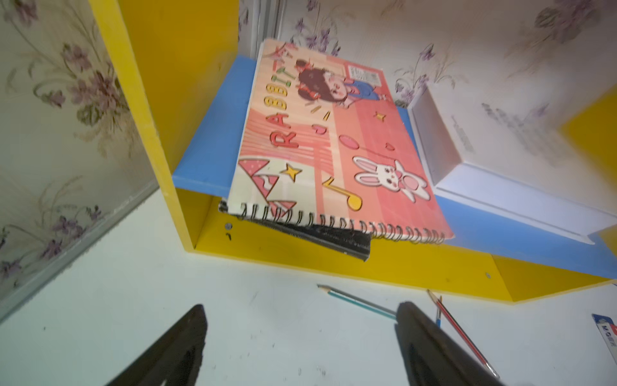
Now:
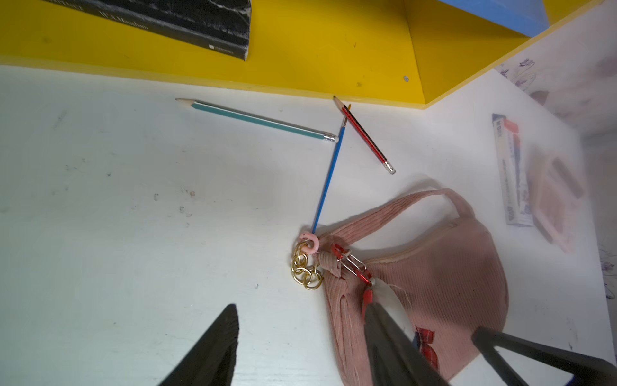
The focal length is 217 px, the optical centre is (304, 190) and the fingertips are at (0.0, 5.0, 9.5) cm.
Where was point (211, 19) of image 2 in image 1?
[348, 237]
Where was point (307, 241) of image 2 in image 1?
out of view
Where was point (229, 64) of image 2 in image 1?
[353, 263]
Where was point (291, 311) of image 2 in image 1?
out of view
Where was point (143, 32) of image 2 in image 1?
[310, 244]
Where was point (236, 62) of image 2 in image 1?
[358, 262]
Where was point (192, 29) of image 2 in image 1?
[336, 244]
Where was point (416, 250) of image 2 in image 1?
out of view
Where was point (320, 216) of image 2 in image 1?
out of view
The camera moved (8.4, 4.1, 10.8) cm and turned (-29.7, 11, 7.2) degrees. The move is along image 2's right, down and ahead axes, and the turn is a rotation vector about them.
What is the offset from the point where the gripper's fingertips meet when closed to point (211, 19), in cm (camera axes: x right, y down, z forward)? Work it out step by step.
Match in image 1: (348, 237)
Lens distortion: small, but non-square pixels can throw off triangulation
Estimated depth ≈ 19.8 cm
Right of the camera ≈ -8.5 cm
Down from the camera ≈ -14.6 cm
Offset = (right, down, depth) - fingertips = (-8.5, -14.6, 19.8) - (0.0, 5.0, 9.5) = (-8.5, -19.6, 10.3) cm
If I closed now, would that point be between the fingertips? no
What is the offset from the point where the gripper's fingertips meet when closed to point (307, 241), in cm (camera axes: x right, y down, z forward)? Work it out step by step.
Match in image 1: out of view, so can't triangulate
Estimated depth ≈ 22.1 cm
Right of the camera ≈ 0.2 cm
Down from the camera ≈ 4.9 cm
Offset = (right, down, depth) - fingertips = (0.2, 4.9, 22.1) - (0.0, 5.0, 9.5) = (0.2, -0.1, 12.6) cm
If I closed now, would that point be between the fingertips? no
